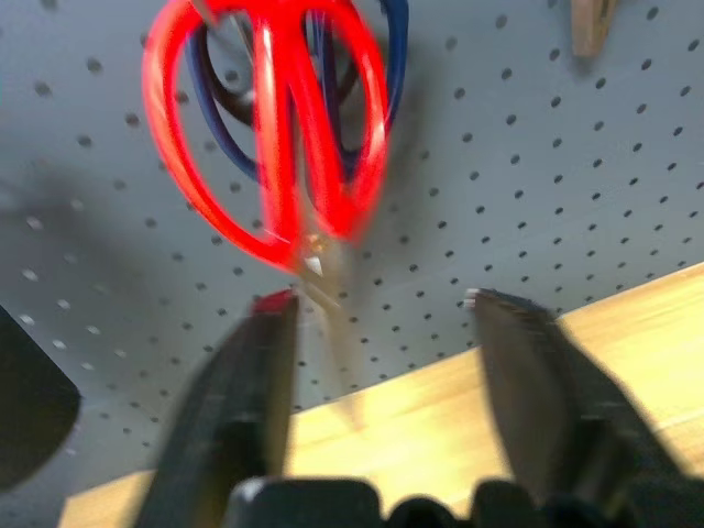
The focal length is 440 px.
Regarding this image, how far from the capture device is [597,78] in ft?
0.783

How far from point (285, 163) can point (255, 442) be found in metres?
0.095

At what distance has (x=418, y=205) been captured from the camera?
0.267 meters

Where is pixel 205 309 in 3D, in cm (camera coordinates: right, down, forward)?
(-9.8, 3.0, 29.1)

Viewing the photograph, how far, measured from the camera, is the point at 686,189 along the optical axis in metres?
0.304

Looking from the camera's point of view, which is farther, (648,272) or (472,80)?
(648,272)

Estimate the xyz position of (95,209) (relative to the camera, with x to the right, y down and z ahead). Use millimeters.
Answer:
(-140, -30, 234)

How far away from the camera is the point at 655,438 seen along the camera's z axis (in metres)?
0.067

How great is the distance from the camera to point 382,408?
307mm

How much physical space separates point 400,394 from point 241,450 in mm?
252

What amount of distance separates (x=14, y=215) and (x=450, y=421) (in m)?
0.285

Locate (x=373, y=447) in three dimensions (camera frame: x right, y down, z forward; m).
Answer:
(0.015, 0.125, 0.296)

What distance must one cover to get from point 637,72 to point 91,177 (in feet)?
0.999

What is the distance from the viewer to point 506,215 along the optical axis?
0.287 metres

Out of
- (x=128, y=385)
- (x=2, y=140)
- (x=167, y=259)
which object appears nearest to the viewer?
(x=2, y=140)

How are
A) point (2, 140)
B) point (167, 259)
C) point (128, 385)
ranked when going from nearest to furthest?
point (2, 140)
point (167, 259)
point (128, 385)

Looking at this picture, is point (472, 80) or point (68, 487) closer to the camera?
point (472, 80)

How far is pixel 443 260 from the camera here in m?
0.302

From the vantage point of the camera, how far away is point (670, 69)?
0.244 m

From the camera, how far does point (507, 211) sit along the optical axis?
11.22 inches

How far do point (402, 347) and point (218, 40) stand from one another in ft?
0.814

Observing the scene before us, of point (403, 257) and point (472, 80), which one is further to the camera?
point (403, 257)

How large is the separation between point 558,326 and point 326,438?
0.839 feet
